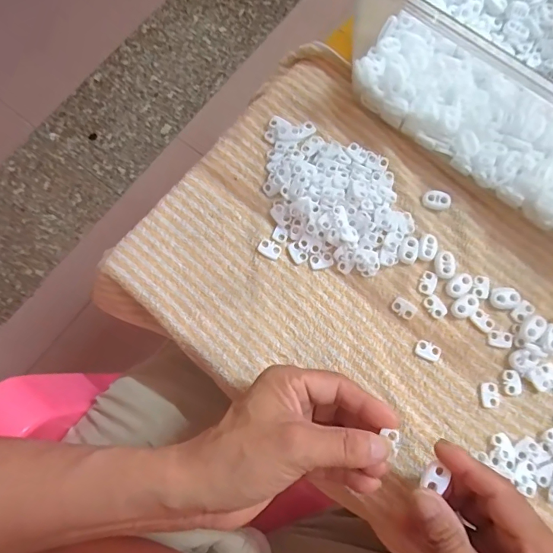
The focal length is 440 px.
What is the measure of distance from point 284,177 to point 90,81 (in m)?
0.817

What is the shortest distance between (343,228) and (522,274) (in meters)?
0.148

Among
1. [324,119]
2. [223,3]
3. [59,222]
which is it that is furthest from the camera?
[223,3]

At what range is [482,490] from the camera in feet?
0.831

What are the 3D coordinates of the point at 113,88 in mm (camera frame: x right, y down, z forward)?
(-359, -415, 963)

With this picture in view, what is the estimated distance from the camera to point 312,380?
0.924 feet

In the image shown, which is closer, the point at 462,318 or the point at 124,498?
the point at 124,498

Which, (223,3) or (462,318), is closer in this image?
(462,318)

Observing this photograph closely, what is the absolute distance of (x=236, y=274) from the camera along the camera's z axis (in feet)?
1.141

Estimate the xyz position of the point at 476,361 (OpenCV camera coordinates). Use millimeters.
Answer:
(152, 65, 333)

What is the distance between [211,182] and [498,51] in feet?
0.729

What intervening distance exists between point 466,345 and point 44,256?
32.13 inches

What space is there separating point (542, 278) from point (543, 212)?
55 millimetres

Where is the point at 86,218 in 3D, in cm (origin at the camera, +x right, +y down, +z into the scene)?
(-38.7, -11.9, 89.3)

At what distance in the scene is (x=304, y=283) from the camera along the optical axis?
348 mm

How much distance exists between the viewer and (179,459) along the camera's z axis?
0.824 feet

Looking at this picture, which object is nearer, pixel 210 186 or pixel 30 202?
pixel 210 186

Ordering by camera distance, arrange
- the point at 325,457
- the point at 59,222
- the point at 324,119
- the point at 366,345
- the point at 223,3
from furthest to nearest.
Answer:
the point at 223,3
the point at 59,222
the point at 324,119
the point at 366,345
the point at 325,457

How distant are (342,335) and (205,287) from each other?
0.113 m

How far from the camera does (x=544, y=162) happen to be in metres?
0.338

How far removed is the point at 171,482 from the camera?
9.53 inches

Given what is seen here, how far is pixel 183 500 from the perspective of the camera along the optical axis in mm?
244

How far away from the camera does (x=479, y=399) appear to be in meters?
0.326
